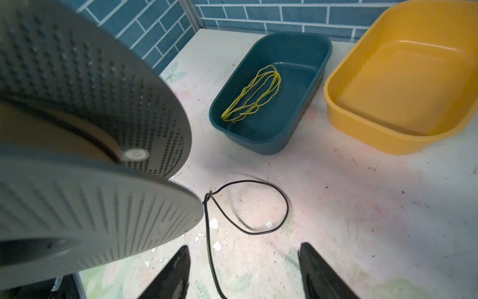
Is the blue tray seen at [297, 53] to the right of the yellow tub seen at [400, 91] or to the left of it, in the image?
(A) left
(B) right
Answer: (A)
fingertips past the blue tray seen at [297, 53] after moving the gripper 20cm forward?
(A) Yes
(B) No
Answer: (B)
